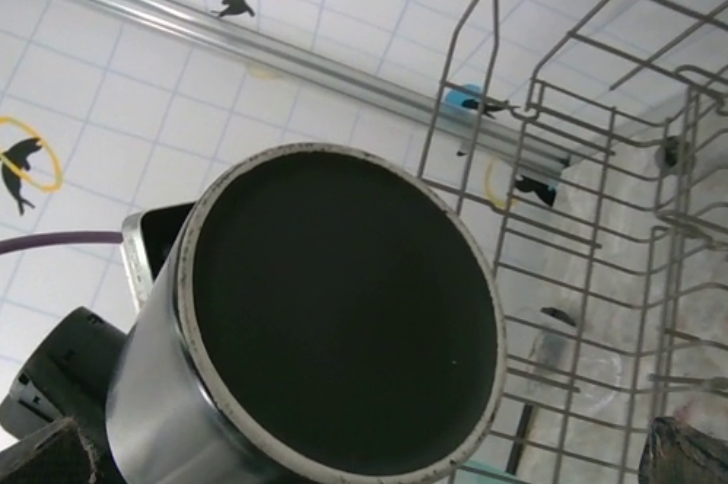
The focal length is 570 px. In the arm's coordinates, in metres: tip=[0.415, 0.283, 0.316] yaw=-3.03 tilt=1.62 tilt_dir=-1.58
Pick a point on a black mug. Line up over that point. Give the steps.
Black mug: pixel (311, 372)
Where the gripper would land: (363, 449)
Error right in the picture: about -0.001 m
Error up in the picture: about 0.019 m
Picture right, in the arm's axes = (cos(yaw), sin(yaw)) = (cos(-3.03), sin(-3.03)) = (-0.994, -0.111)
Picture up, in the arm's axes = (-sin(yaw), cos(yaw)) = (0.111, -0.994)
Move = error right * picture right + error up * picture up = -0.001 * (-0.994, -0.111) + 0.019 * (0.111, -0.994) = (0.003, -0.019) m
Goal = tip + move = (0.415, 0.283) + (0.003, -0.019) = (0.418, 0.264) m
Distance to move = sqrt(0.003^2 + (-0.019)^2) = 0.019 m
Lined up to begin with (within 0.02 m)? 0.019 < 0.02, so yes
